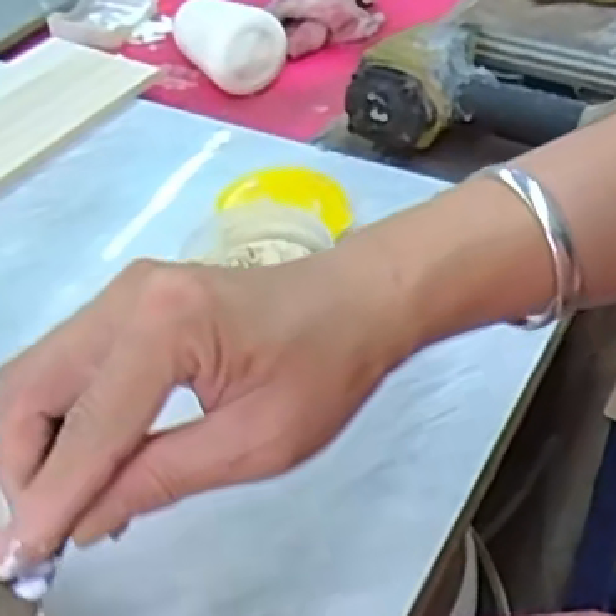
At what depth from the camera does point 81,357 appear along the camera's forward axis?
281 millimetres

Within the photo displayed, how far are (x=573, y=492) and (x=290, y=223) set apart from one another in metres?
0.824

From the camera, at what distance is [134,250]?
0.566 m

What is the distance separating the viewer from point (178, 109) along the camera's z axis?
0.676m

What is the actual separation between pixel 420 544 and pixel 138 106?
40.1 cm

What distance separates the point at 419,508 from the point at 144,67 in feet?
1.410

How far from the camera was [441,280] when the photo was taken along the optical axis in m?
0.314

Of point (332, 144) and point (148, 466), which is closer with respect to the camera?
point (148, 466)

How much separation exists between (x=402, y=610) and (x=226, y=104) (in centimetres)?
43.1

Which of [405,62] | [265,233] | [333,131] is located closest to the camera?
[265,233]

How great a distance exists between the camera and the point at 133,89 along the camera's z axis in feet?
2.295

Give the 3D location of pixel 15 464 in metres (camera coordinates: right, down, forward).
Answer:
(-0.085, 0.045, 0.279)

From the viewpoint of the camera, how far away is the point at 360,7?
76.6cm

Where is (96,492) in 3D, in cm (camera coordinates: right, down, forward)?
(-5.9, 5.1, 26.8)

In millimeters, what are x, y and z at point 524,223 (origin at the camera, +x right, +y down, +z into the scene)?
(74, -29, 327)

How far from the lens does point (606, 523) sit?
968mm

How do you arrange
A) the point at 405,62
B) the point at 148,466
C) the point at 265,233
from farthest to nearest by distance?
the point at 405,62 → the point at 265,233 → the point at 148,466

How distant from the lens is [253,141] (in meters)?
0.641

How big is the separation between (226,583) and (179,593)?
1.9cm

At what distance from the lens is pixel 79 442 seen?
0.266 m

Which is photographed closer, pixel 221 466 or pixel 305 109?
pixel 221 466

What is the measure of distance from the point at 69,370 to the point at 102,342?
0.042 ft
